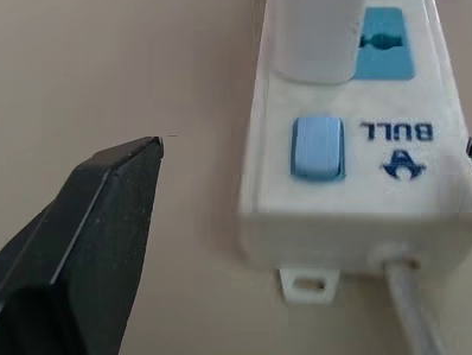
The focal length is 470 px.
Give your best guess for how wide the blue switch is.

1.2 cm

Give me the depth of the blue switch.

10.8 cm

